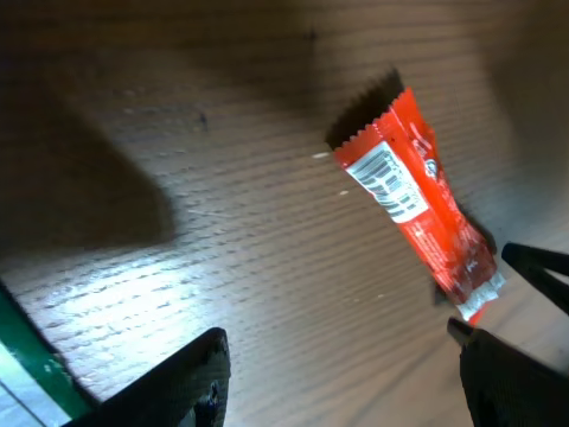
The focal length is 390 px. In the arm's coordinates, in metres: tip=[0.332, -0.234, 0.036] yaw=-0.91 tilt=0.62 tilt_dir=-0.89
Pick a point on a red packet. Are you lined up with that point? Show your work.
Red packet: at (385, 152)
Where the gripper would land, going straight down: (262, 266)
Gap right in the picture ≈ 0.040 m
Gap up in the picture ≈ 0.036 m
Picture right, in the arm's axes = (cos(yaw), sin(yaw)) = (cos(-0.91), sin(-0.91)) = (0.614, -0.790)
Picture up, in the arm's axes = (-sin(yaw), cos(yaw)) = (0.790, 0.614)
Move = gap right · picture right + gap up · picture up = 0.040 · (0.614, -0.790) + 0.036 · (0.790, 0.614) = (0.053, -0.009) m
Goal = tip + move = (0.332, -0.234) + (0.053, -0.009) = (0.385, -0.243) m
Length of the move = √(0.053² + (-0.009)²) = 0.054 m
Lined up (within 0.02 m)? 0.054 ≥ 0.02, so no
